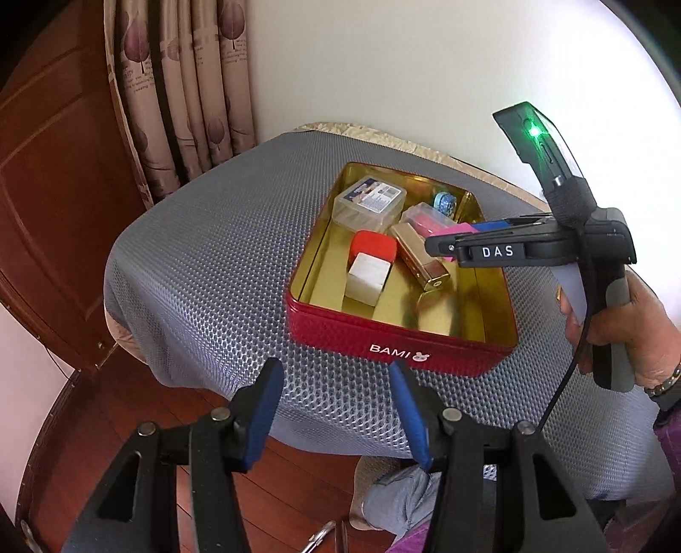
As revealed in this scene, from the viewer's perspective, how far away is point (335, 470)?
56.8 centimetres

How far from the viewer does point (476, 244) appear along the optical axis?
0.149m

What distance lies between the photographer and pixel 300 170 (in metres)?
0.386

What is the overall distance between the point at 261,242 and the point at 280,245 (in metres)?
0.023

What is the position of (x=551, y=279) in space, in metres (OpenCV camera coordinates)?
(0.300, -0.018, 0.272)

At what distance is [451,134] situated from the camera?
18.48 inches

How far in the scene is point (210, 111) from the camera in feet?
1.767

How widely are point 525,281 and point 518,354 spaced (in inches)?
4.49

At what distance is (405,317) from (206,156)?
73.3 centimetres

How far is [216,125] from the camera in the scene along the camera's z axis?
0.580 metres

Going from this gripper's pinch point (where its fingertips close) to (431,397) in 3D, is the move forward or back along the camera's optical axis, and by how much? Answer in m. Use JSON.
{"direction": "back", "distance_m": 0.045}

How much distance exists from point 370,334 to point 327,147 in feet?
1.403

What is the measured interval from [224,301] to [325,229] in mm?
128

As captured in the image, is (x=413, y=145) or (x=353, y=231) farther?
(x=413, y=145)

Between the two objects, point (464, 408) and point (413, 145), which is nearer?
point (464, 408)

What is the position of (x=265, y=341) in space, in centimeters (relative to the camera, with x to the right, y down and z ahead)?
(-5.6, 4.0, 20.2)

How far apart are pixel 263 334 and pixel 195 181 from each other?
1.057ft

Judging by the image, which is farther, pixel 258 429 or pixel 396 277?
pixel 396 277

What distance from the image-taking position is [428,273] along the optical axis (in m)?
0.231

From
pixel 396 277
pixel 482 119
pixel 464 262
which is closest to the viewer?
pixel 464 262

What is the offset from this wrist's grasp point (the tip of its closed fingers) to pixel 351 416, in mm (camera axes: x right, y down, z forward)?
(12, 55, 44)

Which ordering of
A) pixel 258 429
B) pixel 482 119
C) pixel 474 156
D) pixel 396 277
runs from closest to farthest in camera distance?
pixel 258 429, pixel 396 277, pixel 482 119, pixel 474 156

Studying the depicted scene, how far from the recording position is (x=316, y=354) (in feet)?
0.654

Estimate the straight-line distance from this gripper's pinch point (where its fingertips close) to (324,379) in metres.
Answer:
0.065

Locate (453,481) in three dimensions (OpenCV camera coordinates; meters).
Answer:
(0.029, 0.047, 0.047)

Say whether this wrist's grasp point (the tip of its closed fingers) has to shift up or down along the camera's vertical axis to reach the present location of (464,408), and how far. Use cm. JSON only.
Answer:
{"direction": "down", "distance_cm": 5.5}

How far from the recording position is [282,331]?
8.21 inches
